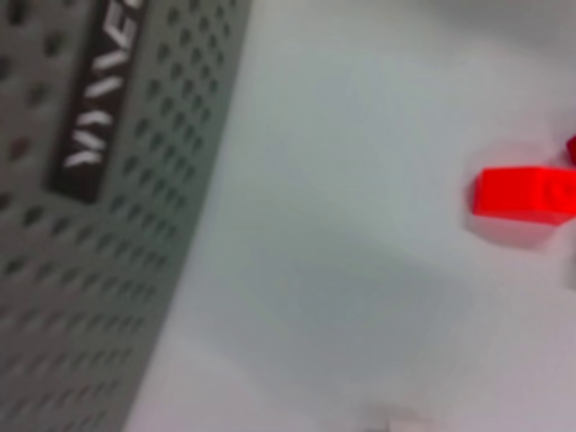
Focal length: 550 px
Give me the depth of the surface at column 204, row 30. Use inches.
6.4 inches

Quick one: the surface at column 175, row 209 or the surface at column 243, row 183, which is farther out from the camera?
the surface at column 243, row 183

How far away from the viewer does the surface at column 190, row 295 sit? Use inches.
8.3 inches

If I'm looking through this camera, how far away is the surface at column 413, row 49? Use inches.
8.6 inches

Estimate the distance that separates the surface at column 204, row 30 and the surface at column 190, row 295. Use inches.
3.9 inches

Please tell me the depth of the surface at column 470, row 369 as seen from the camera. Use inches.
7.7 inches

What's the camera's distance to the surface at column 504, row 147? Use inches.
8.2 inches

